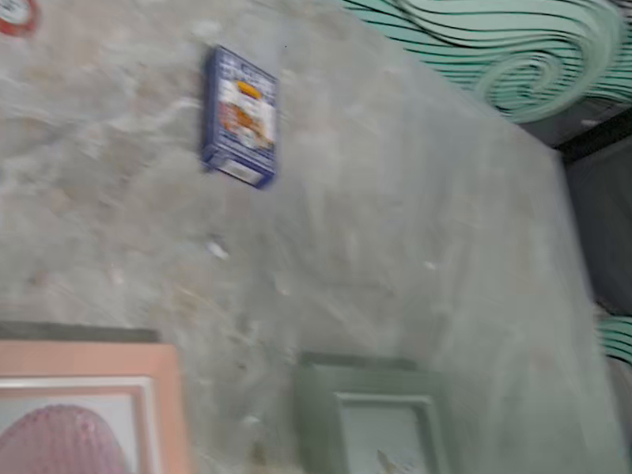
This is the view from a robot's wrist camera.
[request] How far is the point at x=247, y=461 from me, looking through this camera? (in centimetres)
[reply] 31.9 cm
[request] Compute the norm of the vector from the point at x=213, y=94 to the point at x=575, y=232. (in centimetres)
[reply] 59.5 cm
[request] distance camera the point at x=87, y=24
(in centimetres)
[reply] 35.7 cm
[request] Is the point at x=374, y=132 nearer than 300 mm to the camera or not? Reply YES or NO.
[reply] NO
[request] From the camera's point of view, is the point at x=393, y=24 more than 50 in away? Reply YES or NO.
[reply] NO
